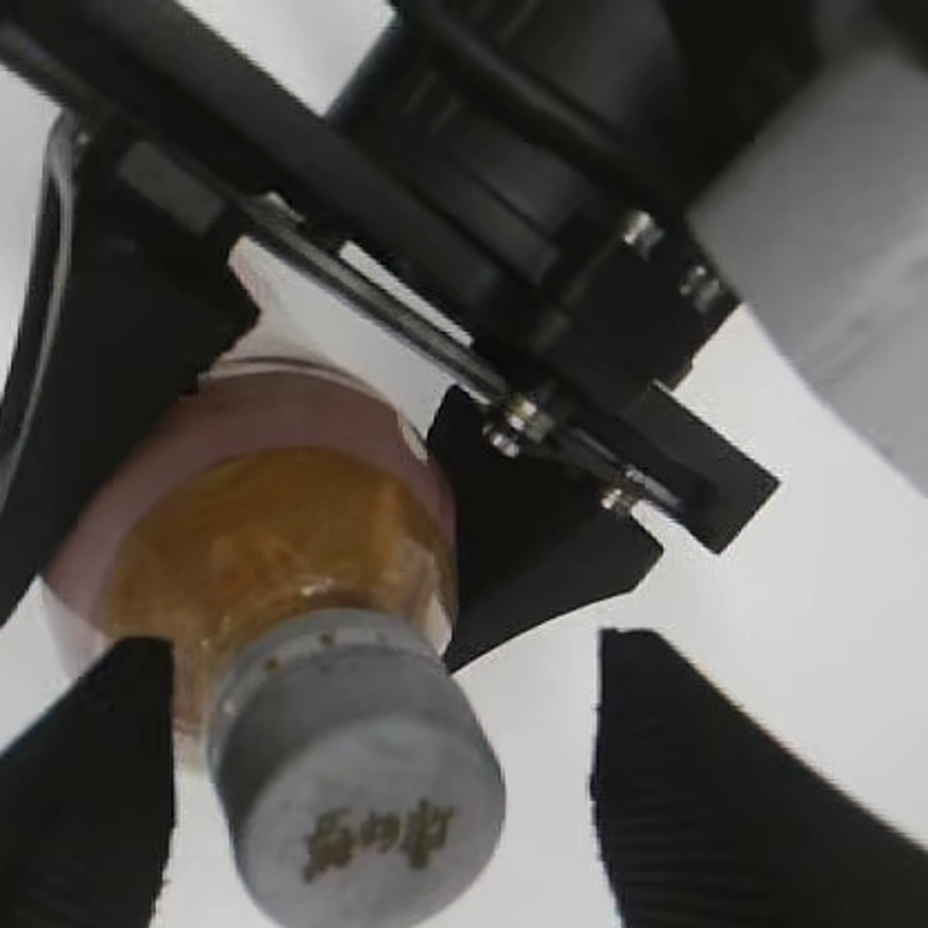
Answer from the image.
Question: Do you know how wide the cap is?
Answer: Something like 2.8 cm.

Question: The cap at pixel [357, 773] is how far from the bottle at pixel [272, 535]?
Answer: My estimate is 4.0 cm.

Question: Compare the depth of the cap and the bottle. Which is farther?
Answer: Looks like the bottle.

